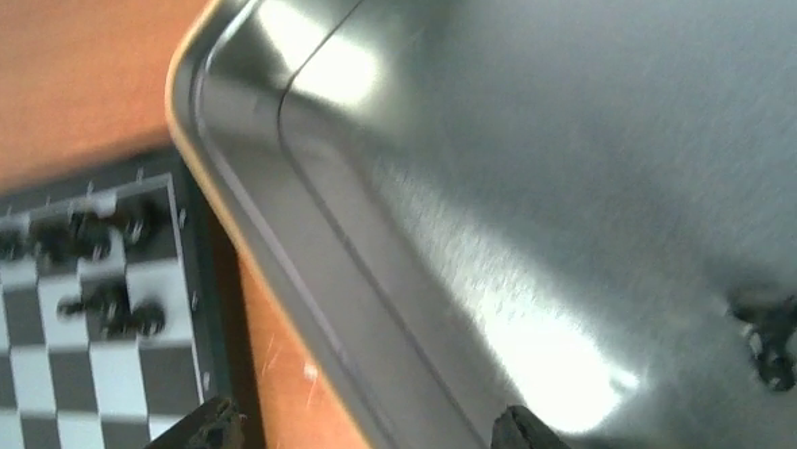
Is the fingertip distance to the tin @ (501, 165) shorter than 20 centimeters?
Yes.
